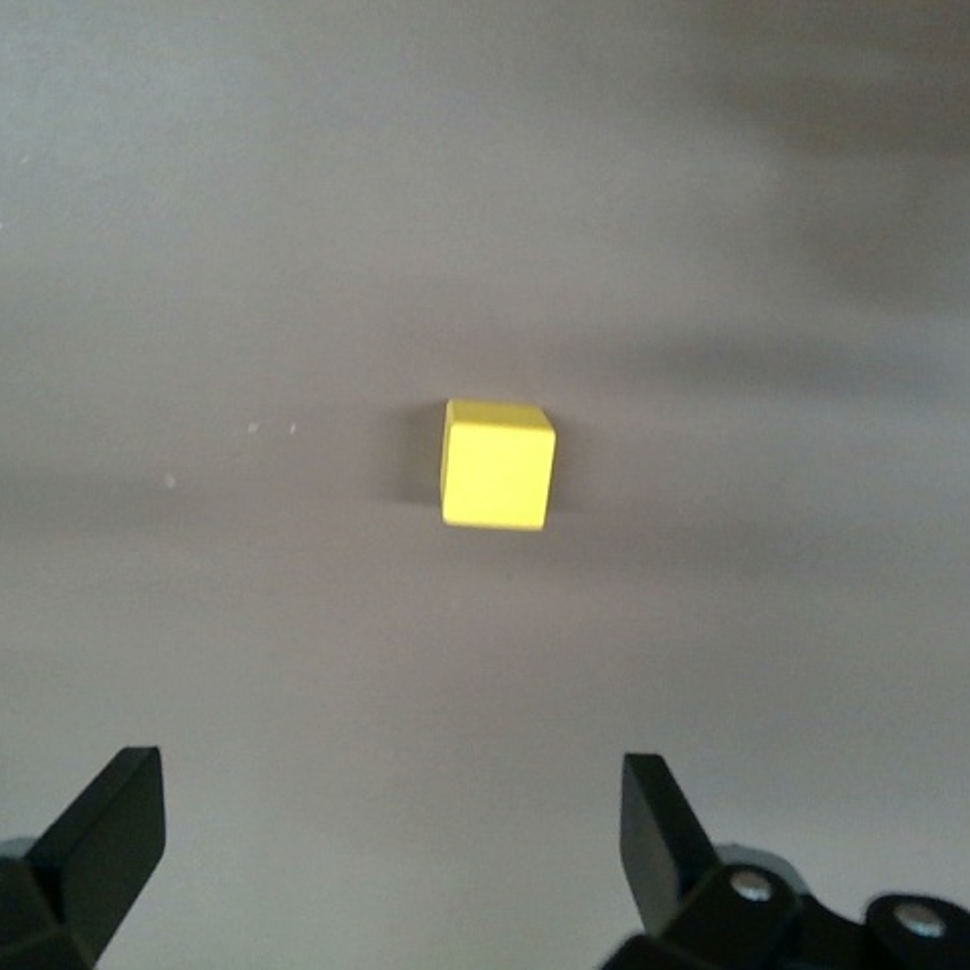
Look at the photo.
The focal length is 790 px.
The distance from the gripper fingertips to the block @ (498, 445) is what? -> 22.4 centimetres
